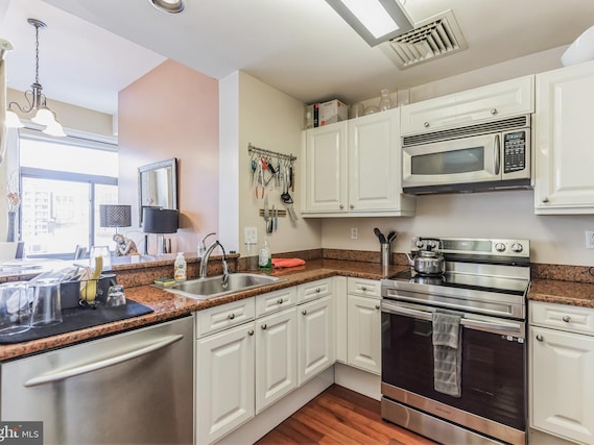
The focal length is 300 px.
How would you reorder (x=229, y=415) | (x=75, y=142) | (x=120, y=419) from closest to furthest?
(x=120, y=419), (x=229, y=415), (x=75, y=142)

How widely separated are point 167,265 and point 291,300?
80 cm

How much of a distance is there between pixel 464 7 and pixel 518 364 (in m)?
1.84

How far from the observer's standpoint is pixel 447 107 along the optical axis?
2017 mm

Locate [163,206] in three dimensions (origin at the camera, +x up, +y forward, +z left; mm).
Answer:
(160, 3199, 1381)

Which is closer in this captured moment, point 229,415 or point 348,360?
point 229,415

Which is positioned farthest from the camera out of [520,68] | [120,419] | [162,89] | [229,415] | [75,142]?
[75,142]

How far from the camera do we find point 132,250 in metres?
2.63

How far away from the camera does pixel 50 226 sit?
4144 millimetres

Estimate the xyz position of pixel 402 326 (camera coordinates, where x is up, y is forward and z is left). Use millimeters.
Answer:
(-636, 1836, -643)

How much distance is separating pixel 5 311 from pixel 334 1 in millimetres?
1709

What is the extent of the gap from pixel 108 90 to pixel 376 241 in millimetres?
3612

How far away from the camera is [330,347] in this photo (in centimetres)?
220

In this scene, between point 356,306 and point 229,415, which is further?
point 356,306

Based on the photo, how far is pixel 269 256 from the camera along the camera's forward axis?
2364 mm

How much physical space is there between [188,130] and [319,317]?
2134 mm

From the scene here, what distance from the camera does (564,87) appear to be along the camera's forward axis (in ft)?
5.38

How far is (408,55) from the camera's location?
6.49ft

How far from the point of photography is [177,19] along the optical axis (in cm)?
167

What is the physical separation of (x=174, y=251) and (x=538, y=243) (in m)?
3.11

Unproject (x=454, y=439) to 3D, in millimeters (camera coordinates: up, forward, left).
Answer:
(-1200, 1659, -872)

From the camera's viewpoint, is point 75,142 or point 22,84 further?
point 75,142

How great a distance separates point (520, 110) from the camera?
176 centimetres
